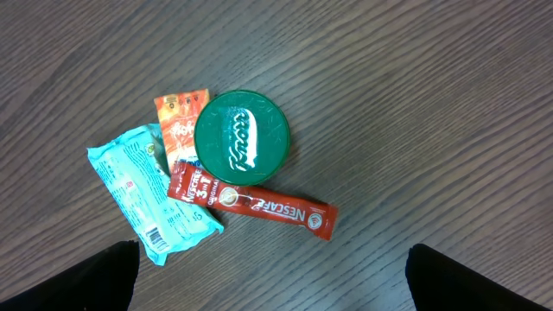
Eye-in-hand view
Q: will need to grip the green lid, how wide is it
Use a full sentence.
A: For the green lid, the width is 0.065 metres.
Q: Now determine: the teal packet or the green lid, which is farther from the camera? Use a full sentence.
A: In this photo, of the teal packet and the green lid, the more distant one is the teal packet.
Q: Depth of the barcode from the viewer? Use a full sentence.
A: The depth of the barcode is 0.264 metres.
